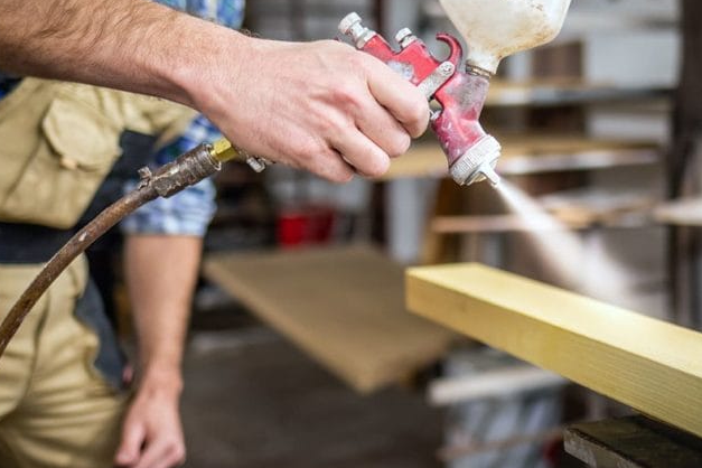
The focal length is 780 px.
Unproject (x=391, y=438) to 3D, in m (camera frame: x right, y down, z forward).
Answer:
(0.18, 0.89, 3.48)

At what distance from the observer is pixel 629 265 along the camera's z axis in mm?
4077

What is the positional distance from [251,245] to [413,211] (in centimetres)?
179

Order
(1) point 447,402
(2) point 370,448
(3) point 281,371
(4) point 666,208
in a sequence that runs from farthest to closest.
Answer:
(3) point 281,371 → (2) point 370,448 → (1) point 447,402 → (4) point 666,208

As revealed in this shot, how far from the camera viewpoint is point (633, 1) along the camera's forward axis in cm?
466

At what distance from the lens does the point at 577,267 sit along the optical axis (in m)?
3.06

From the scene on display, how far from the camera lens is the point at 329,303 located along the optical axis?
3.13 m

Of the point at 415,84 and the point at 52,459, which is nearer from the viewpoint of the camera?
the point at 415,84

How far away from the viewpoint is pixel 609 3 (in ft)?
15.6

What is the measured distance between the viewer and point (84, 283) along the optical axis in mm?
1464

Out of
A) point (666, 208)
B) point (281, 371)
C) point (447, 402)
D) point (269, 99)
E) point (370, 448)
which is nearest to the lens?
point (269, 99)

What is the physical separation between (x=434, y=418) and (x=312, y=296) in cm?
91

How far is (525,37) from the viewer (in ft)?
2.92

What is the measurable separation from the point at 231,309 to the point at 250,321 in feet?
0.94

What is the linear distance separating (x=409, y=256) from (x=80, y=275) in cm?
566

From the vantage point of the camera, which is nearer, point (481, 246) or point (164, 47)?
point (164, 47)

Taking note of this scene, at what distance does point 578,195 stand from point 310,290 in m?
1.27

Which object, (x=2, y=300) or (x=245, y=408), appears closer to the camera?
(x=2, y=300)

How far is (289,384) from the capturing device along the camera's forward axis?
4151 millimetres

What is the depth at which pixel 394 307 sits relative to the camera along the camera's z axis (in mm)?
3025

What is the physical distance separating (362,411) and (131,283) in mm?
2292

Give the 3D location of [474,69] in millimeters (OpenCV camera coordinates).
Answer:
(150, -200, 933)

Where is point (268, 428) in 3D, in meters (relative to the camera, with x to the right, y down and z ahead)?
(-0.36, 0.87, 3.65)
